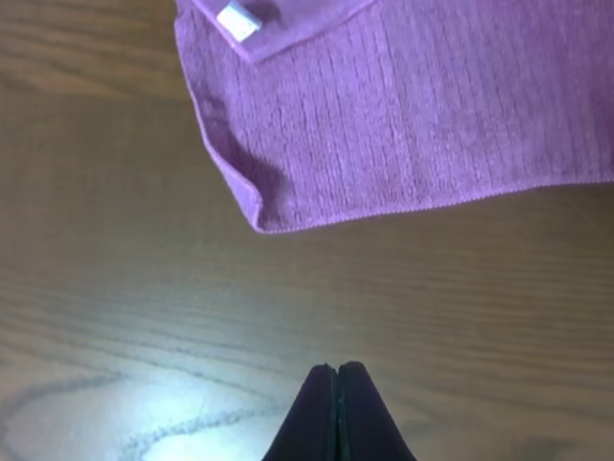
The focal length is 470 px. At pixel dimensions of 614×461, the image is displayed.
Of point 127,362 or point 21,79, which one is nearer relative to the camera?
point 127,362

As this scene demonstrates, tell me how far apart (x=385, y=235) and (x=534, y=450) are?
0.492 ft

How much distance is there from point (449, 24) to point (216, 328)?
0.777ft

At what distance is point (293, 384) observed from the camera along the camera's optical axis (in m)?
0.288

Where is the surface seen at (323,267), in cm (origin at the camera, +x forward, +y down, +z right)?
(29.0, 2.3, 1.0)

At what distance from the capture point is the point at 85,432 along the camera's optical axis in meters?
0.305

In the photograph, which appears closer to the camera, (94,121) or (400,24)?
(400,24)

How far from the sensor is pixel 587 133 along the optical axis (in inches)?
10.57

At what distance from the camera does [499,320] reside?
0.894ft

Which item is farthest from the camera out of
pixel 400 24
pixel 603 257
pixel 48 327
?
pixel 48 327

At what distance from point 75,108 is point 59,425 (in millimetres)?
206

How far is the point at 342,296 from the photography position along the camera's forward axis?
287mm

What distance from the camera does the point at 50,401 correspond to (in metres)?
0.310

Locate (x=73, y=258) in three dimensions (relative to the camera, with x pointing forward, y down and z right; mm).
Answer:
(314, 18, -151)

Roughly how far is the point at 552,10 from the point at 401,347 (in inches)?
8.50

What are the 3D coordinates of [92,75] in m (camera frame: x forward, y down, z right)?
(0.321, -0.104, -0.143)

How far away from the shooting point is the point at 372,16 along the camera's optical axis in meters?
0.288

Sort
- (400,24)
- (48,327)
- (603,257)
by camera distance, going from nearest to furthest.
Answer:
(603,257)
(400,24)
(48,327)

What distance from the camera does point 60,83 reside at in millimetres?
324

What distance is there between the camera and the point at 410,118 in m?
0.283

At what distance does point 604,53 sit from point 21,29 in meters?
0.372

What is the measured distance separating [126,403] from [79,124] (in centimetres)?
18.3
